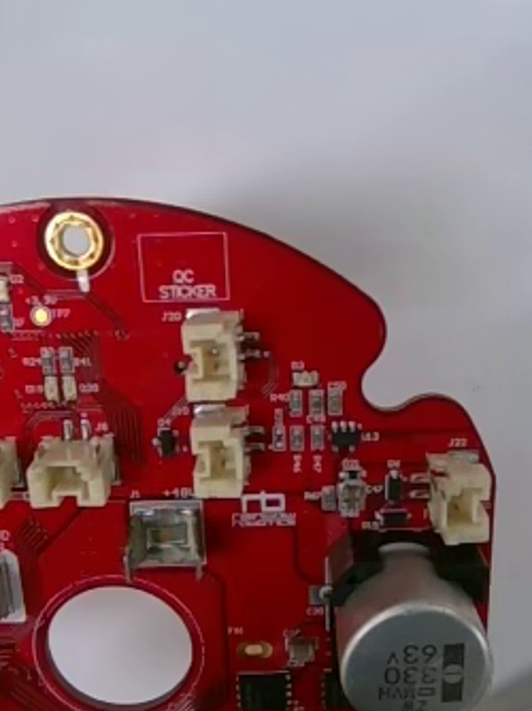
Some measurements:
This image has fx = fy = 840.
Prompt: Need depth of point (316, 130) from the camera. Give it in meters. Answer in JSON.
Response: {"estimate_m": 0.142}

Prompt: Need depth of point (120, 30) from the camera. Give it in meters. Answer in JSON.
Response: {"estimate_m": 0.137}

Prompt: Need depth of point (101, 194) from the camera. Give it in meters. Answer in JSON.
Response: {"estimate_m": 0.142}

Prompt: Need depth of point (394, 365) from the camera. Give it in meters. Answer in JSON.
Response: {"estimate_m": 0.150}

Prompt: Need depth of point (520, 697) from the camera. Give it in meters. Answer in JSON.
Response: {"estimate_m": 0.167}

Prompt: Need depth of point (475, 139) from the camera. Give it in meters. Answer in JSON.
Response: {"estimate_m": 0.144}

